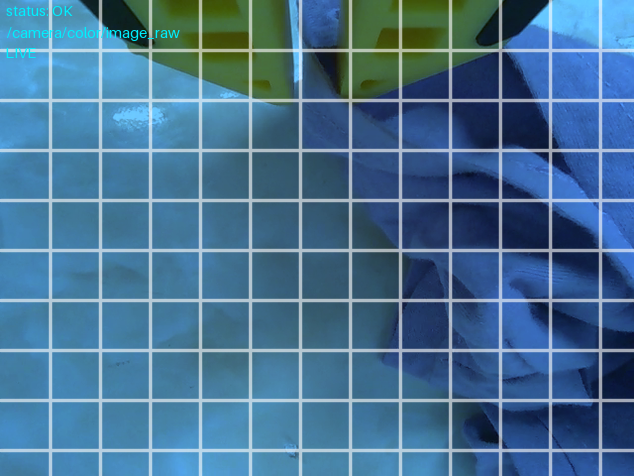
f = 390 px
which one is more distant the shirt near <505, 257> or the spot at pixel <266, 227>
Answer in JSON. {"result": "spot at pixel <266, 227>"}
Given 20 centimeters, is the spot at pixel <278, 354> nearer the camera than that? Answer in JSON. {"result": true}
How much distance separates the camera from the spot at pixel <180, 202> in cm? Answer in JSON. {"result_cm": 12.7}
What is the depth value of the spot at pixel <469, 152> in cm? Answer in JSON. {"result_cm": 9.0}
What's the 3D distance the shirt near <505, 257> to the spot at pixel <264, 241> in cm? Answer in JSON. {"result_cm": 7.3}
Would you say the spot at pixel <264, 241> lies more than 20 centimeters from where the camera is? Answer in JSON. {"result": false}
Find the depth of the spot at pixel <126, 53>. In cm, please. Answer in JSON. {"result_cm": 12.8}
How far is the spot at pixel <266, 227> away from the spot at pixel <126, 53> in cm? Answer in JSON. {"result_cm": 7.5}
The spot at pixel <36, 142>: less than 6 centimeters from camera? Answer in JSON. {"result": false}
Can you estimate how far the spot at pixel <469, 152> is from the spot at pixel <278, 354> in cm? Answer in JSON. {"result_cm": 8.4}
